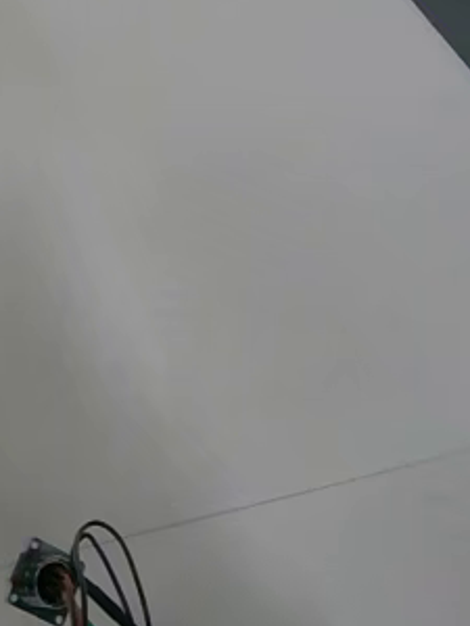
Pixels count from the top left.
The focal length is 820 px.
farther from camera: the surface at column 143, row 343 or the surface at column 170, row 136?
The surface at column 170, row 136
Guess how far the surface at column 172, row 524 is from the lens.
18.3 inches
What's the camera's distance to the surface at column 257, row 357?
20.9 inches
Relative to the camera, is the surface at column 299, row 245 nearer than the surface at column 178, row 485?
No
Tell me if the surface at column 149, row 322 is beyond 12 inches from the camera.
Yes
Distance between the surface at column 178, row 485 and the surface at column 299, row 245 please
7.9 inches
Not the pixel distance, the real one: how far is the surface at column 149, row 322 from the surface at column 172, row 524?
5.7 inches
how far apart the surface at column 257, row 357 and the surface at column 143, row 343
3.0 inches
